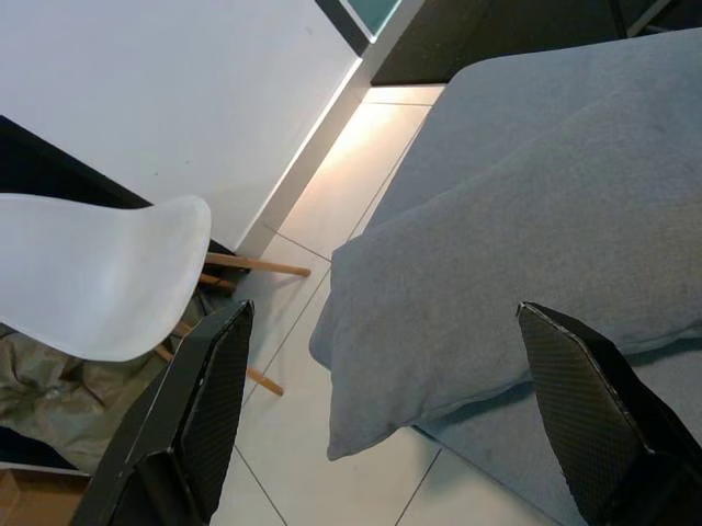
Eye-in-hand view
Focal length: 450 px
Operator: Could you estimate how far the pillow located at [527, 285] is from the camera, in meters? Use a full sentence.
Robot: The pillow located at [527, 285] appears at a camera distance of 0.355 m.
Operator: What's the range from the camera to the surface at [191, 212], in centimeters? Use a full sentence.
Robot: From the viewpoint of this photo, the surface at [191, 212] is 107.5 cm away.
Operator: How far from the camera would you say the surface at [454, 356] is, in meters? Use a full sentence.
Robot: From the lens, the surface at [454, 356] is about 0.380 m away.
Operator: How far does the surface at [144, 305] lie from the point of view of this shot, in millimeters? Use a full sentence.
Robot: The z-distance from the camera to the surface at [144, 305] is 1035 mm.
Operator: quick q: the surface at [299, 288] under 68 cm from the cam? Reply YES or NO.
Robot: NO
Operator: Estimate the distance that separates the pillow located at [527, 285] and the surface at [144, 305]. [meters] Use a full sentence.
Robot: The distance from the pillow located at [527, 285] to the surface at [144, 305] is 0.926 m.
